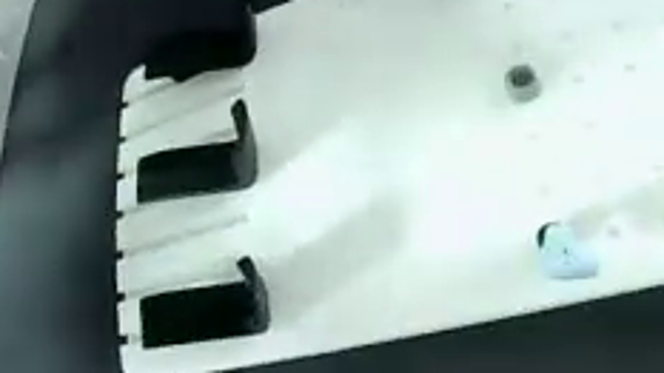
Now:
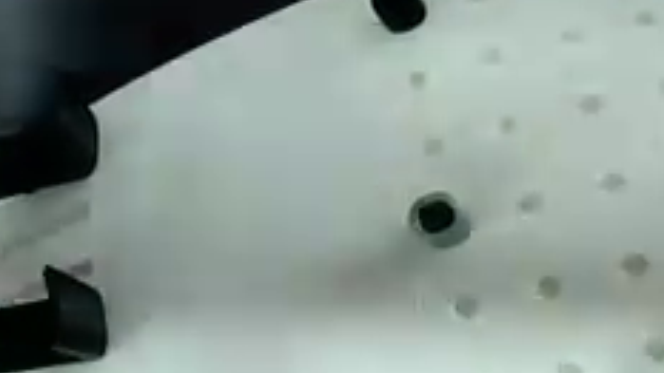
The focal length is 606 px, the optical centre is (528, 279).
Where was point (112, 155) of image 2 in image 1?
[269, 49]
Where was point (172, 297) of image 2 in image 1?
[320, 140]
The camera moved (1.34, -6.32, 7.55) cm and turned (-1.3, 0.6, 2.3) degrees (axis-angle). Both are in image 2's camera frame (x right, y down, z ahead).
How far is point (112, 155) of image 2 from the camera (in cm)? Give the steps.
Same point in image 1: (269, 49)
Lens distortion: too large to triangulate
Depth ≈ 16.1 cm
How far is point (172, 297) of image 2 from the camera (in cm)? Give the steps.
Same point in image 1: (320, 140)
Lens distortion: too large to triangulate
Depth ≈ 15.2 cm
